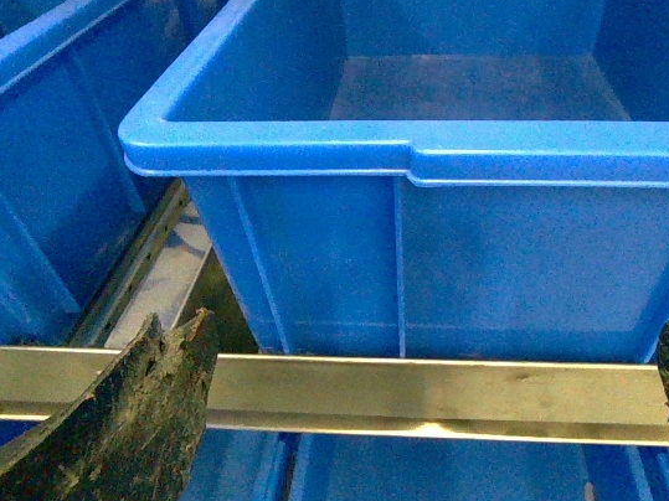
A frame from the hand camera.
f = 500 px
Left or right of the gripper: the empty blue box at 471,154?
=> Right
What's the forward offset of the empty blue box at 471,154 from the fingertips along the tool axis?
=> ~7.7 cm
